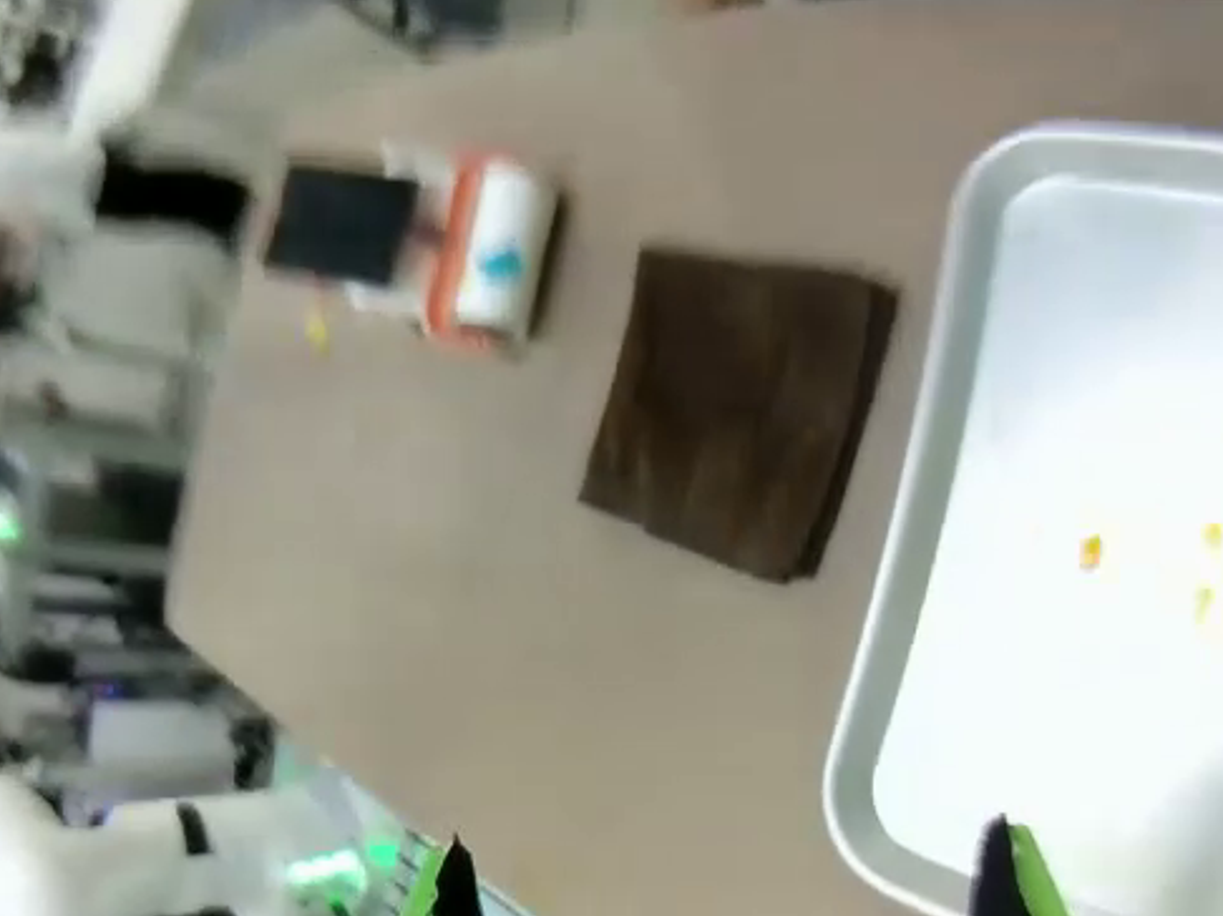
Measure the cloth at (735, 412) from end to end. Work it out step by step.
True span ≈ 16.1 cm
Edge pixels: (700, 554), (774, 261)
Span in pixels = √((774 − 700)² + (554 − 261)²) = 302 px
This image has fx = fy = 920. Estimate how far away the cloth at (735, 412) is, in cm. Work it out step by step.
Depth = focal length × true span ÷ span in pixels = 920 × 16.1 ÷ 302 = 49.0 cm
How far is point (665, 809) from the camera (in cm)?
48.9
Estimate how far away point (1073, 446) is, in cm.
35.2
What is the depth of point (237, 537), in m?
0.84
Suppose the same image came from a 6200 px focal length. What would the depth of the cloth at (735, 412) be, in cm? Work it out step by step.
Depth = focal length × true span ÷ span in pixels = 6200 × 16.1 ÷ 302 = 330.5 cm
